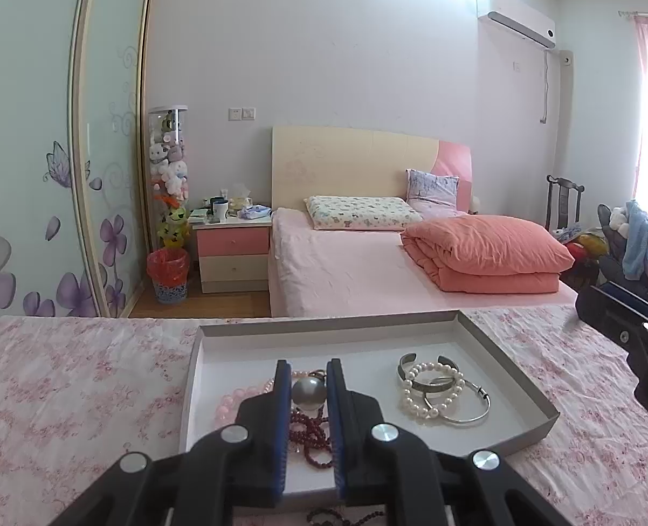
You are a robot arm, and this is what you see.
The depth of the silver cuff at pixel x=407, y=372 is 33.5 centimeters.
The distance between the camera and the surface at x=348, y=234 comes out to 177.7 centimeters.
The shallow grey-and-white tray at pixel x=326, y=324 is farther from the camera than the grey pearl ball at pixel x=307, y=393 by 25.8 centimeters.
The camera sees the flowered cloth at pixel x=40, y=422 at a depth of 20.3 centimeters.
The depth at the surface at x=521, y=422 is 26.1 centimeters.
From the lens, the surface at x=153, y=27 is about 159.7 centimeters away.
A string stretched from the shallow grey-and-white tray at pixel x=326, y=324 to the grey pearl ball at pixel x=307, y=393 would measure 25.9 centimeters.
